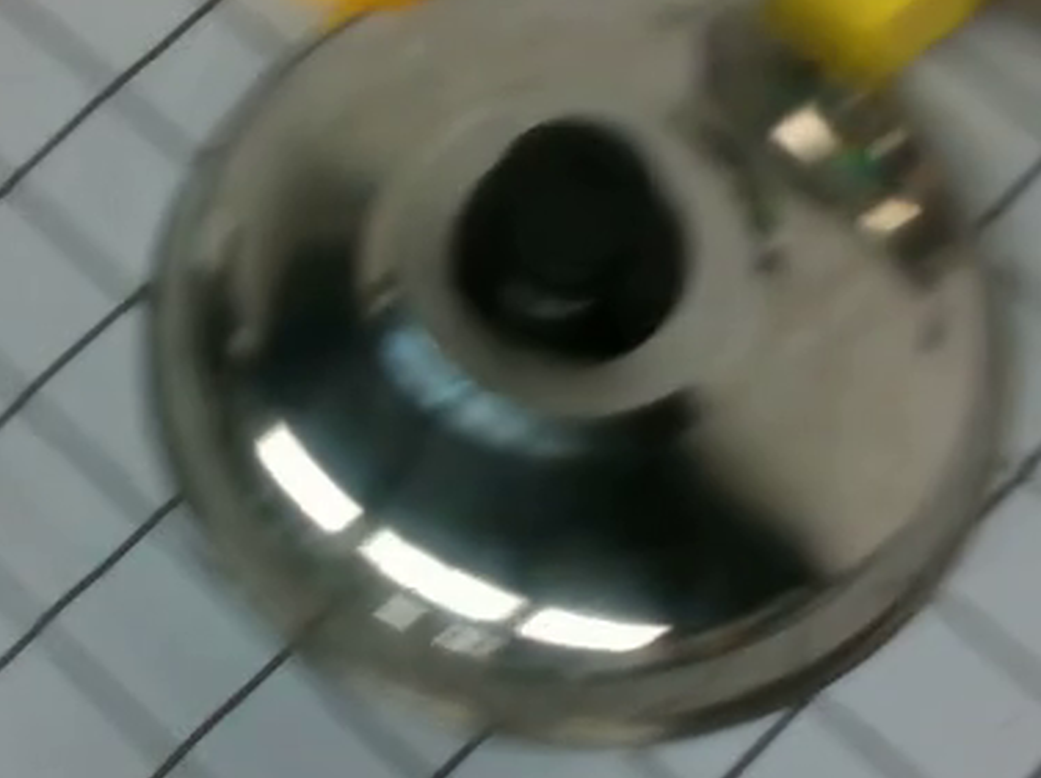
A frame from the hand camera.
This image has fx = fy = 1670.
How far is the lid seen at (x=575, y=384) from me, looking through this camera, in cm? 38 centimetres.
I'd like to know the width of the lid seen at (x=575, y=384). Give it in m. 0.20 metres.
